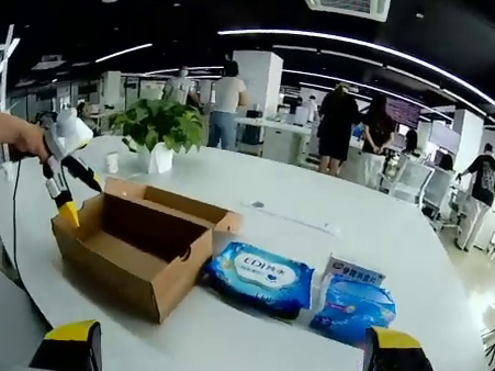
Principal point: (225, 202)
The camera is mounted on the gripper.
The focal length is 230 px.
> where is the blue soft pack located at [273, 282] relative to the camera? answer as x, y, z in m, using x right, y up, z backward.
(0.067, -0.101, -0.359)
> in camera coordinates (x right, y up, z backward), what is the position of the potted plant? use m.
(-0.262, 0.332, -0.765)
